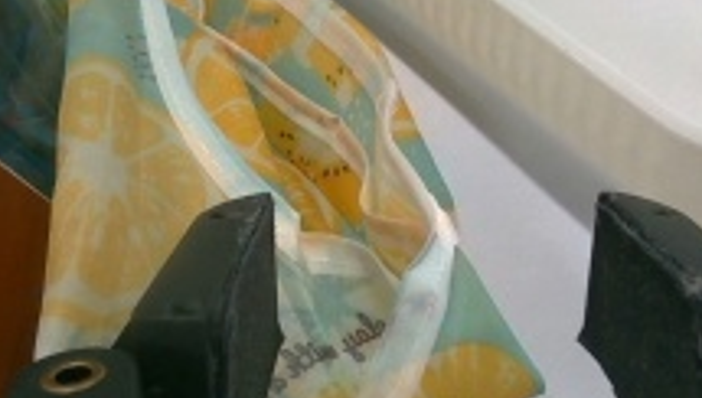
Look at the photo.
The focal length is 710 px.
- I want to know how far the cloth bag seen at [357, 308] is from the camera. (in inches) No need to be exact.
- 5 in
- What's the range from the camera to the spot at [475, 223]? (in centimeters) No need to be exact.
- 18 cm
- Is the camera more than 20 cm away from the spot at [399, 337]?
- no
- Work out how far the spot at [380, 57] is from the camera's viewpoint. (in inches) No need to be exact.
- 6 in
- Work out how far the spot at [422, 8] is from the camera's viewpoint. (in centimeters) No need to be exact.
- 21 cm
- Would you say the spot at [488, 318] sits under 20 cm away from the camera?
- yes
